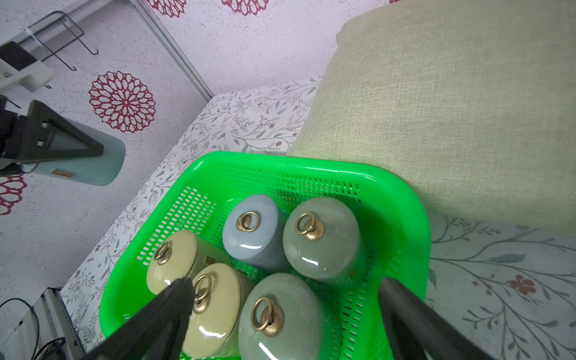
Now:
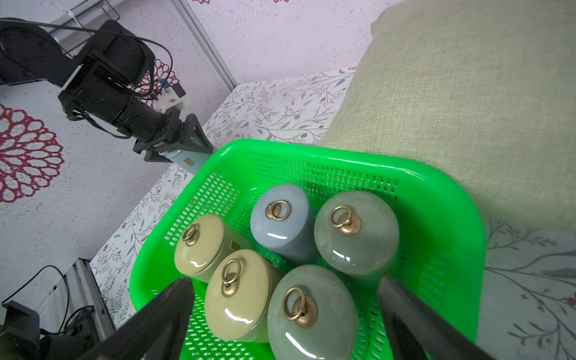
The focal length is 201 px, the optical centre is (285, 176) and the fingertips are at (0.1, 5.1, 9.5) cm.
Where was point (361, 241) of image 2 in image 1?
[326, 245]
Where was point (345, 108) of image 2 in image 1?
[310, 117]
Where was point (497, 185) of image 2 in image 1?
[441, 183]
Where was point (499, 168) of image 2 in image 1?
[441, 168]
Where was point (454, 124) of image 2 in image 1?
[402, 130]
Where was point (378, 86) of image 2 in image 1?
[337, 96]
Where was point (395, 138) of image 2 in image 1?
[352, 145]
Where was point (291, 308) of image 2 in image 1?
[260, 319]
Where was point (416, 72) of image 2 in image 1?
[369, 83]
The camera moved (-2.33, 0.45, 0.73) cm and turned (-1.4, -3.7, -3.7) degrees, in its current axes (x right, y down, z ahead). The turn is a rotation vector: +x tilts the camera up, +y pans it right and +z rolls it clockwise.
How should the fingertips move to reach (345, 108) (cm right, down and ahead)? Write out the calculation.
Match in image 1: (310, 117)
Lens distortion: small
Corrected for the turn = (310, 117) rotated by (1.4, 3.7, 3.7) degrees = (328, 113)
Parallax in x = 328 - 345 = -17 px
Pixels from centre = 328 - 285 = 43 px
Depth = (focal length · move right - pixels from centre · move ahead) / parallax = (201 · (-2.33) - 43 · 0.73) / (-17) = (-468.33 - 31.39) / (-17) = -499.72 / (-17) = 29.4 cm
Right of the camera ≈ 8.7 cm
Down from the camera ≈ -9.3 cm
From the fingertips = (right, down, depth) - fingertips = (8.7, -9.3, 29.4) - (0.1, 5.1, 9.5) = (8.6, -14.4, 19.9) cm
Between the fingers? no
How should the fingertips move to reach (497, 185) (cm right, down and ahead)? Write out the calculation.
Match in image 1: (441, 183)
Lens distortion: small
Corrected for the turn = (441, 183) rotated by (1.4, 3.7, 3.7) degrees = (462, 189)
Parallax in x = 462 - 497 = -35 px
Pixels from centre = 462 - 285 = 177 px
Depth = (focal length · move right - pixels from centre · move ahead) / parallax = (201 · (-2.33) - 177 · 0.73) / (-35) = (-468.33 - 129.21) / (-35) = -597.54 / (-35) = 17.1 cm
Right of the camera = (x - centre x) · depth / focal length = (497 - 285) · 17.1 / 201 = 18.0 cm
Down from the camera = (y - centre y) · depth / focal length = (185 - 176) · 17.1 / 201 = 0.8 cm
From the fingertips = (right, down, depth) - fingertips = (18.0, 0.8, 17.1) - (0.1, 5.1, 9.5) = (17.9, -4.3, 7.6) cm
Between the fingers? no
